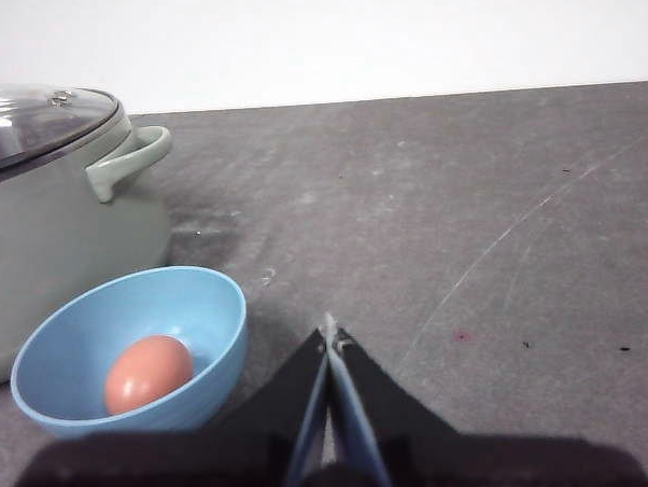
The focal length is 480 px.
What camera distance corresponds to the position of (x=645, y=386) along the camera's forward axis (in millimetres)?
254

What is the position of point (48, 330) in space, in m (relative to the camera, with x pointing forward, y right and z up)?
(0.277, -0.155, -0.049)

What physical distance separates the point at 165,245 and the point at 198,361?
0.12 meters

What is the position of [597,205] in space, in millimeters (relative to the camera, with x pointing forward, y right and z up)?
(411, 232, 32)

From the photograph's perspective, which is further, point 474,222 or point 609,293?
point 474,222

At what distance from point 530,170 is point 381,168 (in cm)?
15.3

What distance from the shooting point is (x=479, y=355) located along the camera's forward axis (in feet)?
0.95

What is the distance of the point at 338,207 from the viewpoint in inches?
18.82

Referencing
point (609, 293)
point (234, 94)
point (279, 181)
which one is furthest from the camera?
point (234, 94)

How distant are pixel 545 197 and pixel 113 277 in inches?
14.20

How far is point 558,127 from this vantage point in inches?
22.32

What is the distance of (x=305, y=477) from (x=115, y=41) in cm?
90.2

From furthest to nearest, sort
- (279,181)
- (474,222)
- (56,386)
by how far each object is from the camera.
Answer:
(279,181), (474,222), (56,386)

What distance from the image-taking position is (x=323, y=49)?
2.470ft

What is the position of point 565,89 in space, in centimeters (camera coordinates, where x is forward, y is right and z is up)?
(67.5, 33.6, 21.4)

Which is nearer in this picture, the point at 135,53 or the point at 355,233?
the point at 355,233

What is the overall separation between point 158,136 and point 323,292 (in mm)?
162

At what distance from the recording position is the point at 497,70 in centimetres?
71.0

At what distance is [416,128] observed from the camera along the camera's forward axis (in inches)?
24.83

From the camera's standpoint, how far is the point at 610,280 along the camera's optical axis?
32.8 cm

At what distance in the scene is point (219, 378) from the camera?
23.8 centimetres

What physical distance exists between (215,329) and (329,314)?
7.9cm

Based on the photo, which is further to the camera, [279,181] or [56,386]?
[279,181]
